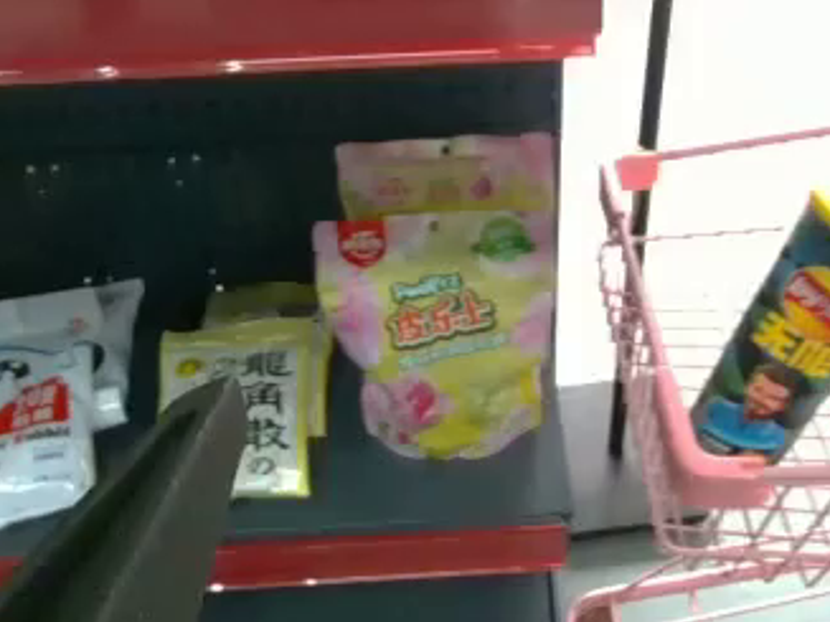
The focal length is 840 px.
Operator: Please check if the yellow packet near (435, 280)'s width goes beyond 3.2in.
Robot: yes
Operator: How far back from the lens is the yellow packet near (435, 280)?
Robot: Approximately 23in.
